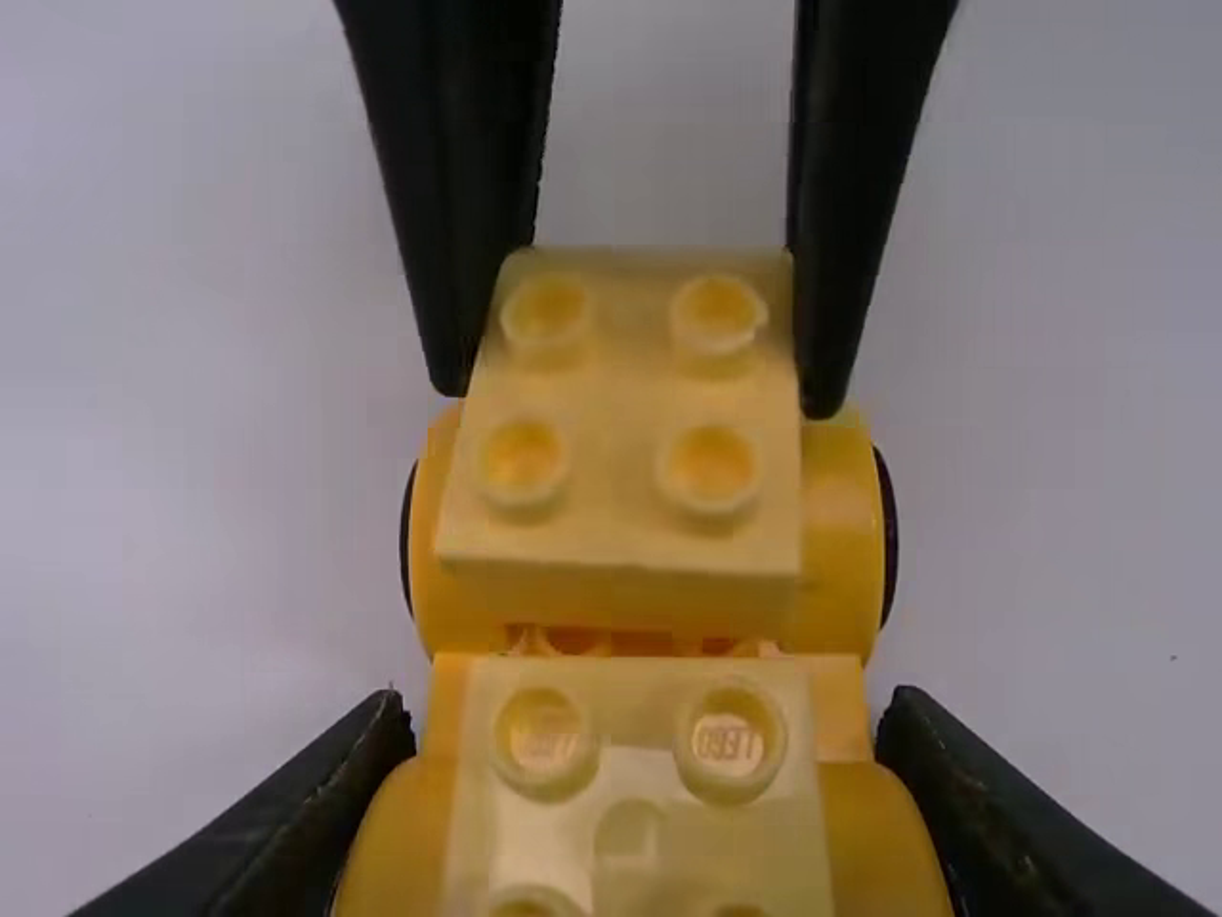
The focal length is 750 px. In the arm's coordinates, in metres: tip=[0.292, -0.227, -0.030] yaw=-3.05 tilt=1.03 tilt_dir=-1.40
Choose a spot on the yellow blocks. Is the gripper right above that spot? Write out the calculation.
Yellow blocks: pixel (619, 516)
Spot straight below the gripper: (631, 736)
Gap right in the image: about 0.005 m
Gap up in the image: about 0.009 m
Image right, in the arm's axes = (cos(yaw), sin(yaw)) = (cos(-3.05), sin(-3.05)) = (-0.996, -0.091)
Image up, in the arm's axes = (-sin(yaw), cos(yaw)) = (0.091, -0.996)
Move = gap right * image right + gap up * image up = 0.005 * (-0.996, -0.091) + 0.009 * (0.091, -0.996) = (-0.004, -0.009) m
Goal = tip + move = (0.292, -0.227) + (-0.004, -0.009) = (0.288, -0.236) m
Distance to move = sqrt((-0.004)^2 + (-0.009)^2) = 0.010 m
Lined up (within 0.02 m)? 0.010 < 0.02, so yes
